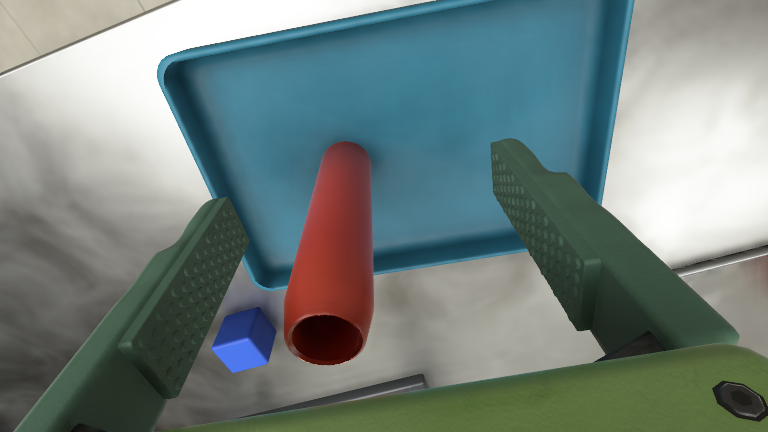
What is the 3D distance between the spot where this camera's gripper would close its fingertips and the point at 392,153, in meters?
0.04

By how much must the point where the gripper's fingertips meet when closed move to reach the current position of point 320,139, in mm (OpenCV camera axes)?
(-21, -27, 28)

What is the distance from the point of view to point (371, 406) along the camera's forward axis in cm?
4.6

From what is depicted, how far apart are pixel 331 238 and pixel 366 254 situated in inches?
0.44

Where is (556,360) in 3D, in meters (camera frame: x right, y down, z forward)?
(0.126, 0.105, 0.271)

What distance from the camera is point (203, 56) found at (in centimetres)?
13.9

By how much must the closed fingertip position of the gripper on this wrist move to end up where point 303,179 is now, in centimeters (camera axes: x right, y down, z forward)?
(-3.1, -1.0, 3.9)

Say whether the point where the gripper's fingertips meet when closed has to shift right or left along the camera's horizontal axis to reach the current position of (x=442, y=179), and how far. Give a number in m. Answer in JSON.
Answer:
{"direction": "right", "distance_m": 0.038}

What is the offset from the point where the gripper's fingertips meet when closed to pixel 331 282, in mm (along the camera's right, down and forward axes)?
(-4, 25, -55)

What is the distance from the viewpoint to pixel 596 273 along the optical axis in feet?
0.26

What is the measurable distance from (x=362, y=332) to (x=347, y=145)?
10.1 centimetres

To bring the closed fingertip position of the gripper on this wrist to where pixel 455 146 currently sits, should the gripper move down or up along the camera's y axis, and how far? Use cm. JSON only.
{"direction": "up", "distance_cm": 2.5}

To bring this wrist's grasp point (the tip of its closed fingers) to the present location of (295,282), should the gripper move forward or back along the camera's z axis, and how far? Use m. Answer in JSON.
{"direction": "back", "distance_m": 0.051}

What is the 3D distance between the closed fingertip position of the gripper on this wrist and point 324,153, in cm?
4.1

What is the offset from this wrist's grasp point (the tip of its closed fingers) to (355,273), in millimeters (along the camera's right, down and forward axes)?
(1, 24, -49)

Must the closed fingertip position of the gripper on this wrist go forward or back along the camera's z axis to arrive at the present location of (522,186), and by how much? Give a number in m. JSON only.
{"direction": "back", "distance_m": 0.038}

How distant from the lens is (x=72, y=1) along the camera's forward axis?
862 mm

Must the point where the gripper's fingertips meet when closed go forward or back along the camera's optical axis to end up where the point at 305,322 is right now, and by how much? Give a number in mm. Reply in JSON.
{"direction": "back", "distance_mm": 42}

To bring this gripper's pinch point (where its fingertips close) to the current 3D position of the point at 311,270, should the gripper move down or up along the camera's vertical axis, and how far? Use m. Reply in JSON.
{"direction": "down", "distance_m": 0.023}
